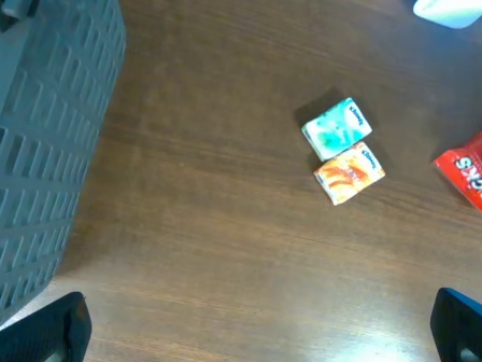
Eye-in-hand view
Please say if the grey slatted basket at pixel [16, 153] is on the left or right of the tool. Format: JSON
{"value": "left"}
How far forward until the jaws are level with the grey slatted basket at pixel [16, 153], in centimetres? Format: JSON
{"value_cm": 15.0}
